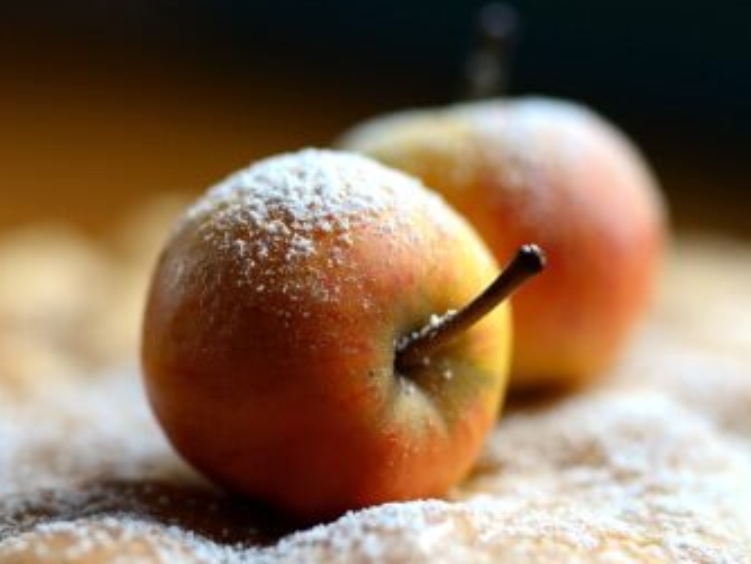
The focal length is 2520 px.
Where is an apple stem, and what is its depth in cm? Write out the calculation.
Position in the image: (471, 308)
Endpoints: (399, 365), (540, 255)
Size in pixels = √((540 - 399)² + (365 - 255)²) = 179 px
Real size ≈ 2.0 cm
Distance = focal length × real size / size in pixels = 2520 × 2.0 / 179 = 28.2 cm
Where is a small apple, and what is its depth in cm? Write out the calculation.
Position in the image: (327, 335)
Endpoints: (151, 295), (507, 376)
Size in pixels = √((507 - 151)² + (376 - 295)²) = 365 px
Real size ≈ 4.2 cm
Distance = focal length × real size / size in pixels = 2520 × 4.2 / 365 = 29.0 cm
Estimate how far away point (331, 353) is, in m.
0.282
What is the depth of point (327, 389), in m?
0.282
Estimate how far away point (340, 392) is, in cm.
28.2
